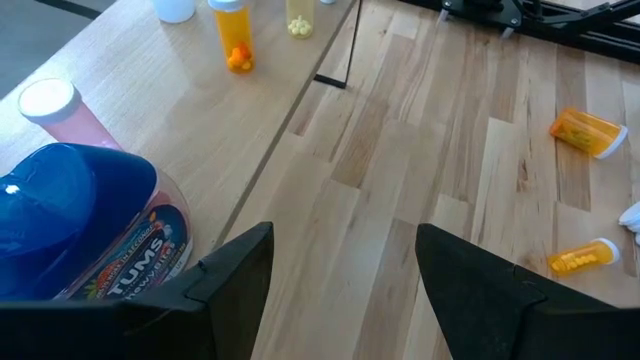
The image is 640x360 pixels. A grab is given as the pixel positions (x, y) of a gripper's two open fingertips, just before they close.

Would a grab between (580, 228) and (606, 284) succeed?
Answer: Yes

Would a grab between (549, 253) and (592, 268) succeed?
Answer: No

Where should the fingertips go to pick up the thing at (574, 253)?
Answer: [[565, 239], [588, 279]]

